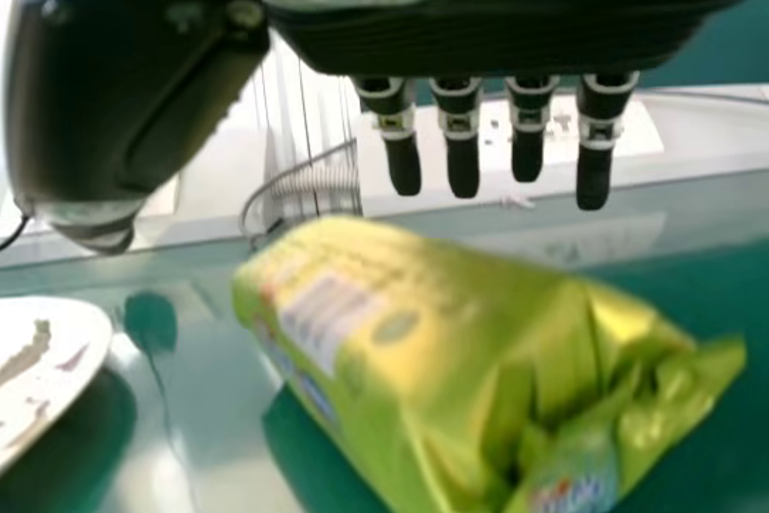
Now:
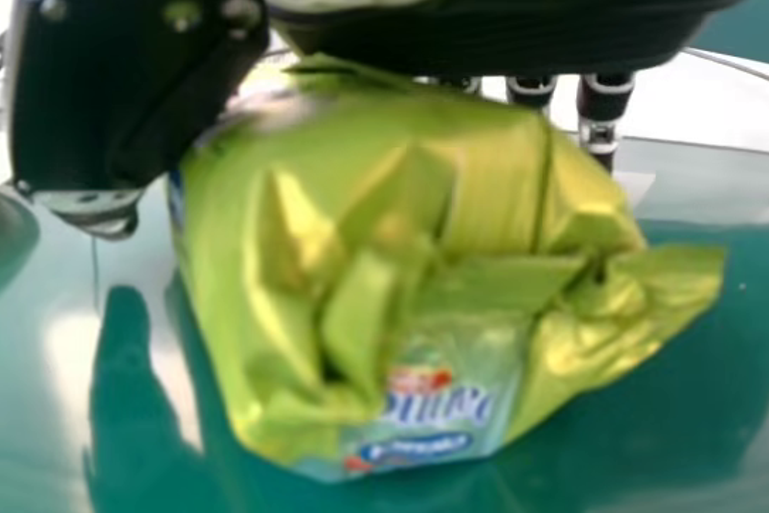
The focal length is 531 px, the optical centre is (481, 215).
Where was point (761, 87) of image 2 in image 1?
[746, 108]
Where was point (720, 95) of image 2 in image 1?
[710, 126]
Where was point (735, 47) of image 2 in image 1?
[714, 75]
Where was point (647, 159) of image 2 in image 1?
[654, 201]
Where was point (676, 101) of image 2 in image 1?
[670, 141]
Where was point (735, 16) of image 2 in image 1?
[708, 46]
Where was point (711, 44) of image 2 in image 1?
[691, 78]
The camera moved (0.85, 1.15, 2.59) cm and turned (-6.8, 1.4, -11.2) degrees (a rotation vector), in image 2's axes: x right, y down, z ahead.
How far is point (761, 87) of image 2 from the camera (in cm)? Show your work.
Same point in image 1: (746, 108)
Lens distortion: too large to triangulate
Depth ≈ 52.0 cm
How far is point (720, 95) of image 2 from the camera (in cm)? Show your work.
Same point in image 1: (710, 126)
Lens distortion: too large to triangulate
Depth ≈ 50.1 cm
